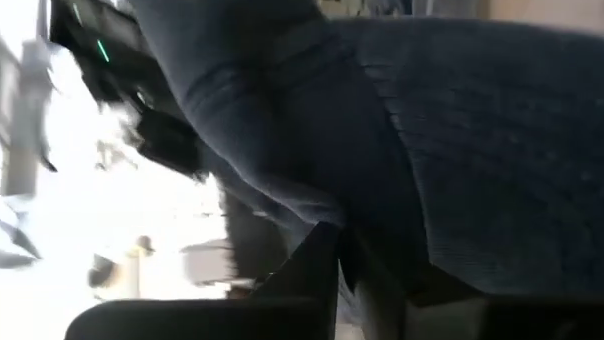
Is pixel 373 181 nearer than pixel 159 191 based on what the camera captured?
Yes

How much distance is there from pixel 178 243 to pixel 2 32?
216.8 centimetres

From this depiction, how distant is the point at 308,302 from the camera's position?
0.035 m

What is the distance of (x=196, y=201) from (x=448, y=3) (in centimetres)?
287.1

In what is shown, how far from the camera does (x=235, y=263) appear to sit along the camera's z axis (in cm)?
289.9

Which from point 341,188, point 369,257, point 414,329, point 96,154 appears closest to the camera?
point 414,329

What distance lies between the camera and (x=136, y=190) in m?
2.876

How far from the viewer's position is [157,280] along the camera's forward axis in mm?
2819

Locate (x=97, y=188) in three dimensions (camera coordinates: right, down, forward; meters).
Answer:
(-1.743, 0.159, 2.768)

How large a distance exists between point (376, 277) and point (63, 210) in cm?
323.2

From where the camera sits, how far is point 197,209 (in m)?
2.959

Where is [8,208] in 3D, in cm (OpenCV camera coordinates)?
(-222.5, 29.3, 246.7)

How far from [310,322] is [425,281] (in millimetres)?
34

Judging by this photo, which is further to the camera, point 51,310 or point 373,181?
point 51,310

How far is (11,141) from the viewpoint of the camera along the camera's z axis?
248.0 centimetres

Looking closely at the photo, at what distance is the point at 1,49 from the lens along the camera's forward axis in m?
2.549

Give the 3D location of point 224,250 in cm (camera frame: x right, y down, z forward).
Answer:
(-69.3, 72.3, 291.0)

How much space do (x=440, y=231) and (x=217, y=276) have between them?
300.5 cm

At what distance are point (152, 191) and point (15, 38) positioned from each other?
1.599 meters

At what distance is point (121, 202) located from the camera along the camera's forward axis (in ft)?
9.282

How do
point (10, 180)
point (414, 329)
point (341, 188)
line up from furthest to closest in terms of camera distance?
point (10, 180) > point (341, 188) > point (414, 329)

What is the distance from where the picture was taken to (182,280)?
2.838 m

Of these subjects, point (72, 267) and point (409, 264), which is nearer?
point (409, 264)
